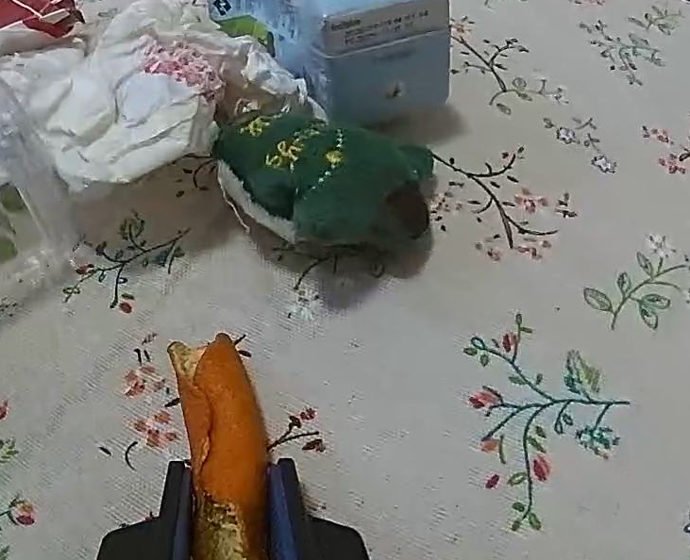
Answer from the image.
In this image, the depth of the orange peel @ [222, 447] is roughly 4.6 inches.
In this image, the depth of the green pouch @ [322, 173] is roughly 6.0 inches.
In this image, the depth of the spot at pixel [308, 177] is roughly 6.0 inches.
In this image, the depth of the spot at pixel [176, 172] is roughly 7.6 inches.
In this image, the depth of the spot at pixel [165, 320] is roughly 6.1 inches.
In this image, the depth of the spot at pixel [564, 153] is roughly 7.8 inches.
